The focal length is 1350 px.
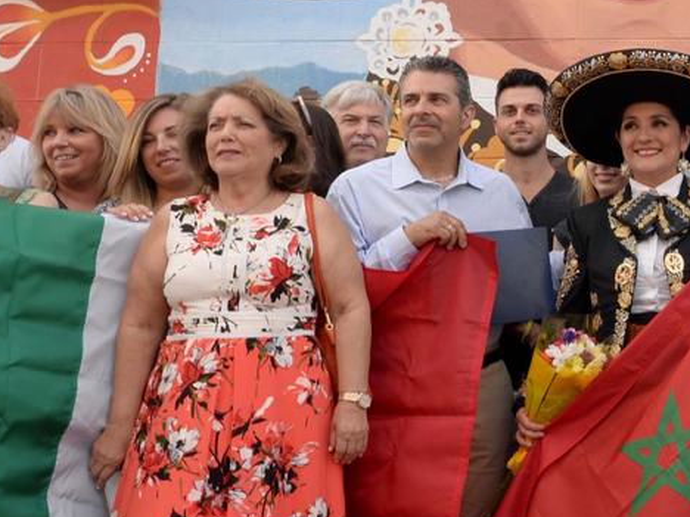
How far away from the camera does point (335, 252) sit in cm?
398

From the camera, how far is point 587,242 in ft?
14.3

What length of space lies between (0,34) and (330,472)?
187 inches

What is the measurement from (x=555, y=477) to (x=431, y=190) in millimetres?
1120

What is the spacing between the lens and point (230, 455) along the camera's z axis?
148 inches

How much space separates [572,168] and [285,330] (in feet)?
11.0

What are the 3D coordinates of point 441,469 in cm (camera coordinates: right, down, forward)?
(29, 64, 410)

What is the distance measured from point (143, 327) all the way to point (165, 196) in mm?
823

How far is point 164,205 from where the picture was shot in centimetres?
460

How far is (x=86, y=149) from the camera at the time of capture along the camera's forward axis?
473cm

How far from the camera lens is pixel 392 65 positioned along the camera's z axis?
7411 mm

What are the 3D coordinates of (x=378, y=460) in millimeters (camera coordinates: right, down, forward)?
(101, 617, 4143)

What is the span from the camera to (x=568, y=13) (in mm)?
7335

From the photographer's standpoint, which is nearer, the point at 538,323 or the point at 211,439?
the point at 211,439

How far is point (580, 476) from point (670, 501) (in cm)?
28

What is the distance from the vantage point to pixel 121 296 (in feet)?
13.7

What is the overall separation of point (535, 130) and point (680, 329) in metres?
1.95

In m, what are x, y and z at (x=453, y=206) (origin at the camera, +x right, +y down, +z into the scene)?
(0.37, -0.18, 4.66)

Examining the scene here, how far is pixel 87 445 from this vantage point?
160 inches
